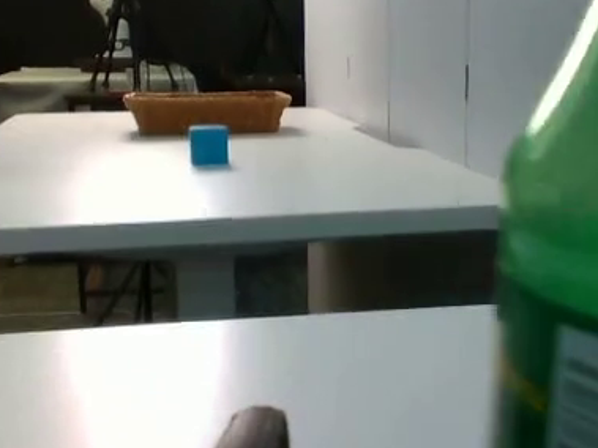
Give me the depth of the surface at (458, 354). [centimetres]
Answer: 54.1 cm.
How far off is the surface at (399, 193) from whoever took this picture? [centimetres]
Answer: 103.7 cm.
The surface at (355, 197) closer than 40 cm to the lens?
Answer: Nope.
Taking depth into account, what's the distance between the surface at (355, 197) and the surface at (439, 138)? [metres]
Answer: 0.367 m.
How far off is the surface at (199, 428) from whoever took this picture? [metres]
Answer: 0.443 m.
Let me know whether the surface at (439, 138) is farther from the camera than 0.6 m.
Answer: Yep.
